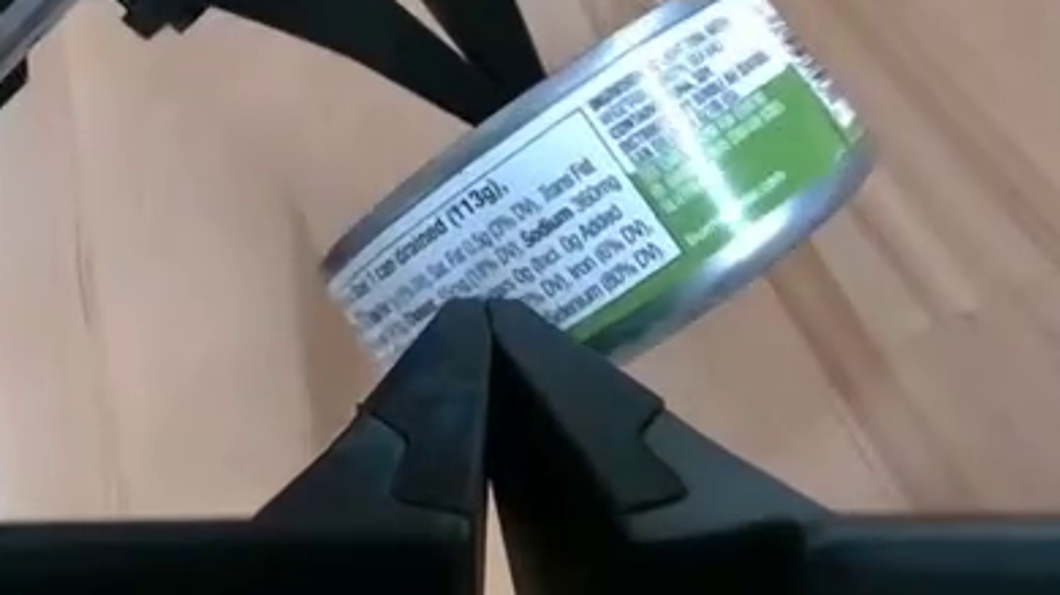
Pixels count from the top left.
### Can you tell how far the can is from the camera (centimetres)? Round it.
roughly 11 centimetres

### Judging by the image, how wide do you think the can is (centimetres)? Round it.
roughly 3 centimetres

### Next: overall length of the can. Use centimetres. Round it.
roughly 7 centimetres

